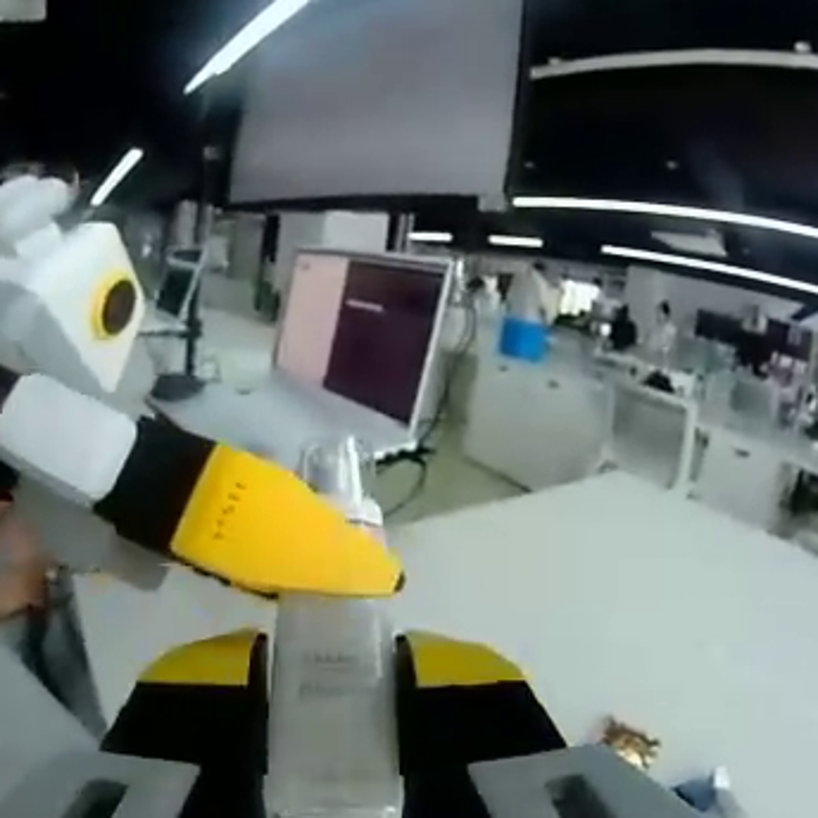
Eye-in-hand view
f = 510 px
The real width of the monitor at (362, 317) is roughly 22 centimetres.
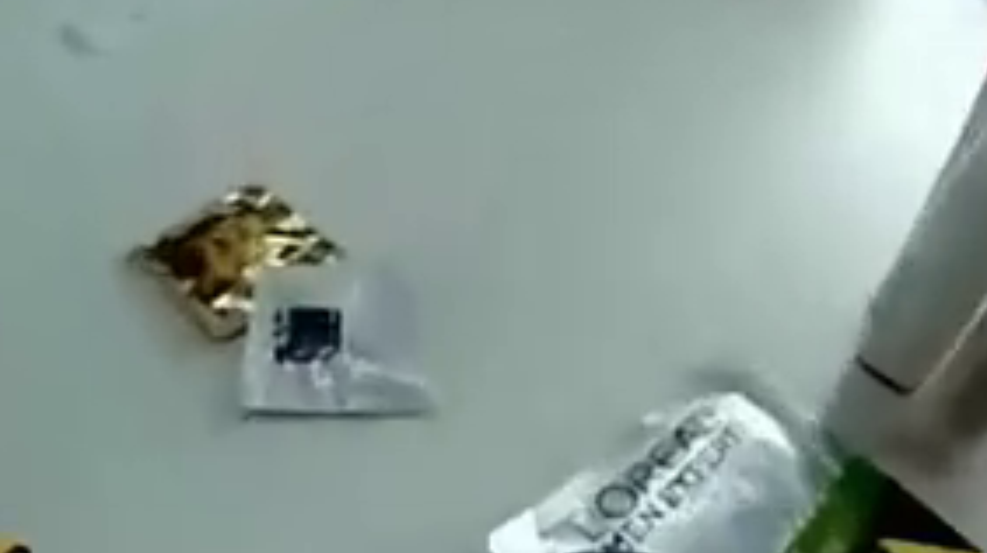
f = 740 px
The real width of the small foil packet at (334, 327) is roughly 6 centimetres.
